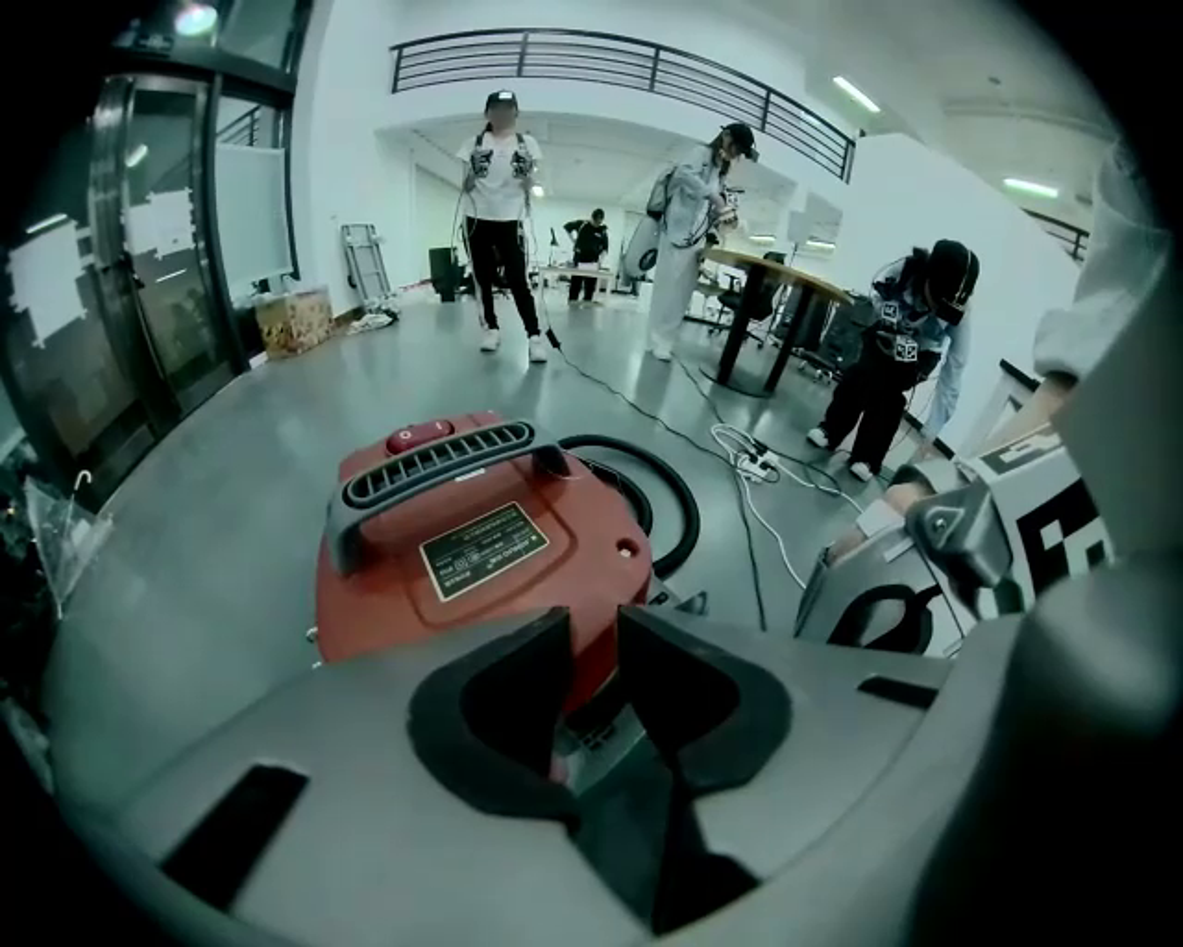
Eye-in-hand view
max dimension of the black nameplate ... 6.2 centimeters.
